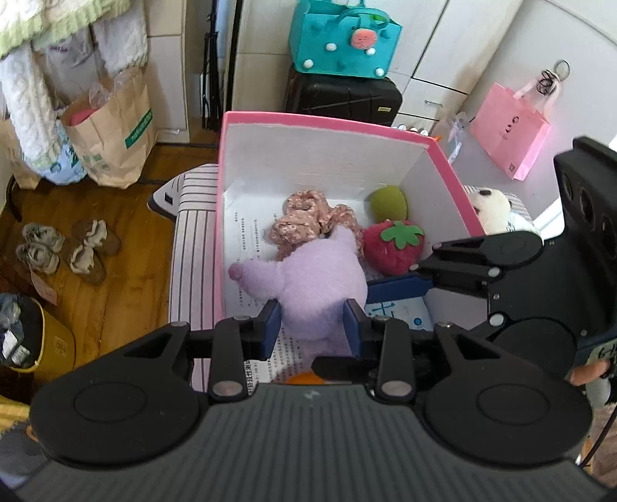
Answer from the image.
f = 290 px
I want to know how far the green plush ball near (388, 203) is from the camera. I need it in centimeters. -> 30.5
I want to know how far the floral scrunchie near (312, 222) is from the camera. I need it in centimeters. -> 25.5
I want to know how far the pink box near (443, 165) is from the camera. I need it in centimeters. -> 25.0
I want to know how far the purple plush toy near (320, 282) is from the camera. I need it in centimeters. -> 15.6
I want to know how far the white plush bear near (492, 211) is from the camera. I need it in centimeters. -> 30.7
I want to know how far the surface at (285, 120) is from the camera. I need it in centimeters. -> 22.4
